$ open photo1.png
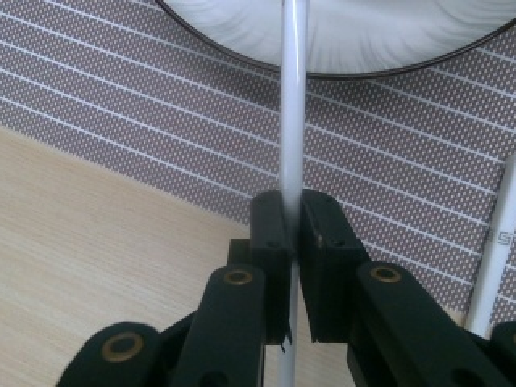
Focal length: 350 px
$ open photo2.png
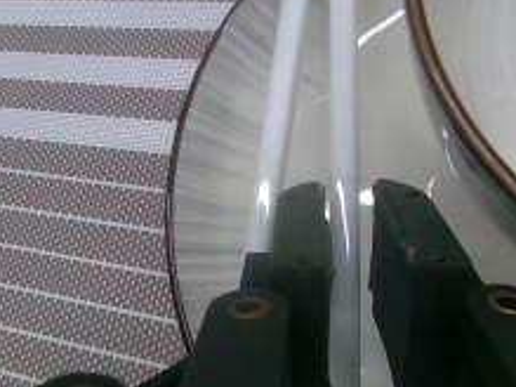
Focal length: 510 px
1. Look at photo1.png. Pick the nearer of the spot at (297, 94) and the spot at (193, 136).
Going with the spot at (297, 94).
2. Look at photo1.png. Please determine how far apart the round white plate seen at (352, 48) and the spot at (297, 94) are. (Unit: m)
About 0.057 meters.
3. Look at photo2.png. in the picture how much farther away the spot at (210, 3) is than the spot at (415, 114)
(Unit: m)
About 0.038 meters further away.
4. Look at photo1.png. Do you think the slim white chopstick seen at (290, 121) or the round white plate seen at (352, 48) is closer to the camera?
The slim white chopstick.
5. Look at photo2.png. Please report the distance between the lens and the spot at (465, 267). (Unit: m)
0.068 meters.
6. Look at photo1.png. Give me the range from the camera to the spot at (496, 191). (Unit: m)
It's roughly 0.142 meters from the lens.
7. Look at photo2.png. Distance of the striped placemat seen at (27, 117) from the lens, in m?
0.191 meters.
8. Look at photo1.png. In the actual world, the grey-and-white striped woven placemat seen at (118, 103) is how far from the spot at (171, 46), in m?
0.036 meters or so.
